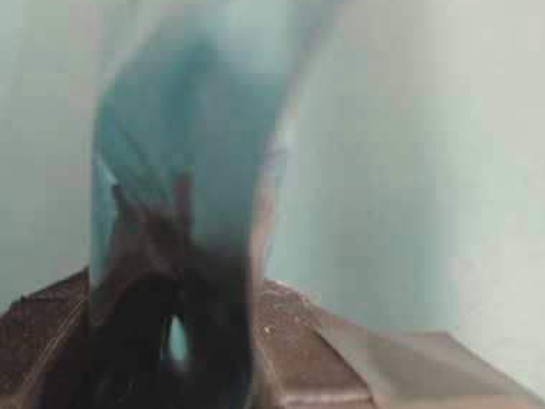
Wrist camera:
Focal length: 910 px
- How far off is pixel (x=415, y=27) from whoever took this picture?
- 23.6 centimetres
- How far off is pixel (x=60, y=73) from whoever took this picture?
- 21.5 centimetres
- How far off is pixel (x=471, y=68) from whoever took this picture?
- 23.1 centimetres
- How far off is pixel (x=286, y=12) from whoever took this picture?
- 23.1 centimetres
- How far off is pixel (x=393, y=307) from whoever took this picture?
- 19.3 centimetres
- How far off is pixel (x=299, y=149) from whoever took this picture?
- 21.2 centimetres
